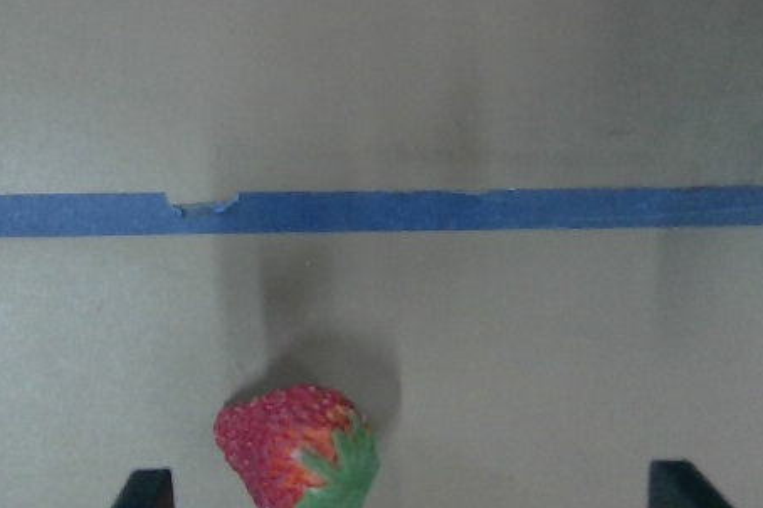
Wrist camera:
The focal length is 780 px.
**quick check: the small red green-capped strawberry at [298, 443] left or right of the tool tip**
Left, no doubt.

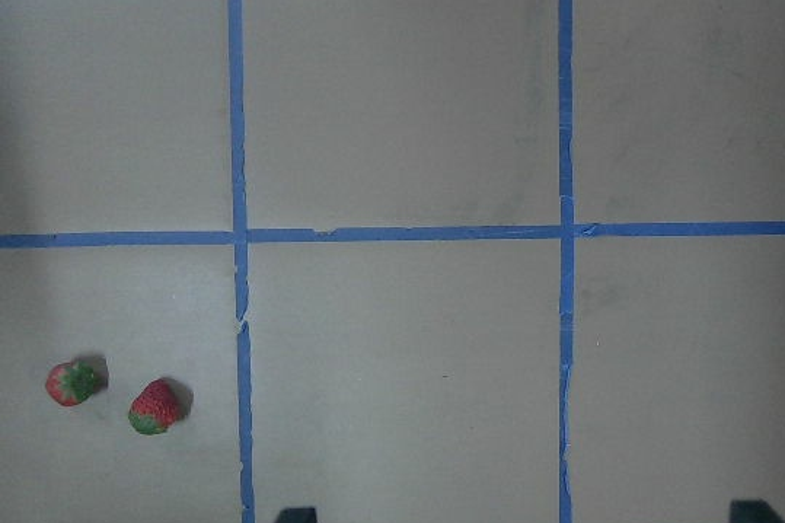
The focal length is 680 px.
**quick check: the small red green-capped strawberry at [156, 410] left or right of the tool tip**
Left, no doubt.

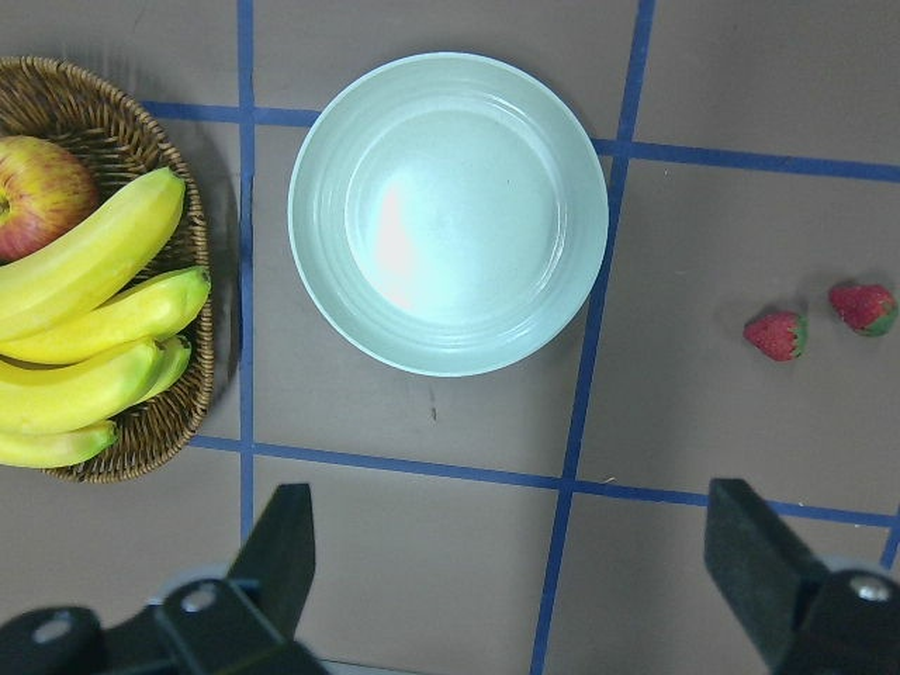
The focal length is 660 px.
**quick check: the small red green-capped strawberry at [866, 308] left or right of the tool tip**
Right, no doubt.

